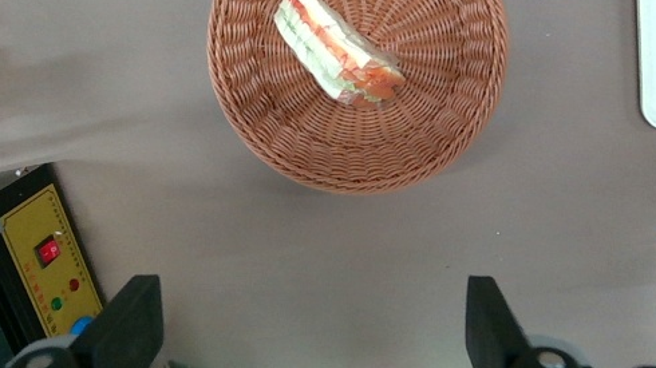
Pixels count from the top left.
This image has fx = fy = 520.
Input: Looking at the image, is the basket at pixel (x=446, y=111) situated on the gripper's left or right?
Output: right
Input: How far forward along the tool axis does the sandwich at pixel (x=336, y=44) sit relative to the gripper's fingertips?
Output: 30.1 cm
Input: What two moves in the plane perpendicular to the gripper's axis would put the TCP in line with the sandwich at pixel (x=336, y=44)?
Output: 0.4 cm left and 6.7 cm up
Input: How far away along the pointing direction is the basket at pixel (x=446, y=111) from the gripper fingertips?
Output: 39.0 cm
